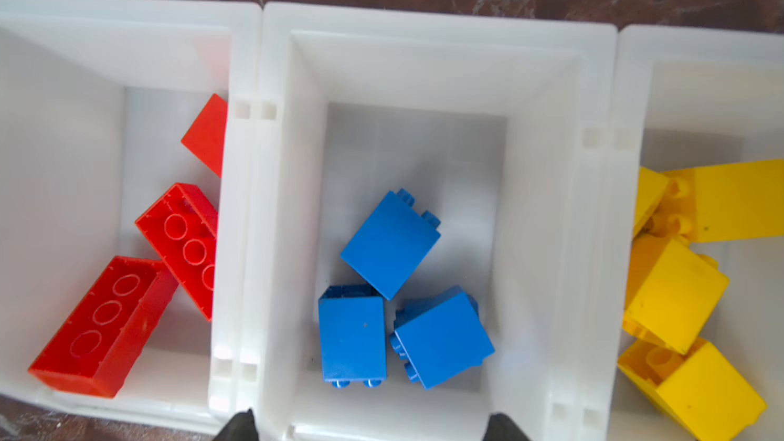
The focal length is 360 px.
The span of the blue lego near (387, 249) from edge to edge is 32 mm.
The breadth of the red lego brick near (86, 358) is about 39 mm.
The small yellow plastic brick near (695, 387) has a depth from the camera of 162 mm.
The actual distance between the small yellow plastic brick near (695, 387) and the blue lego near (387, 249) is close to 152 mm.
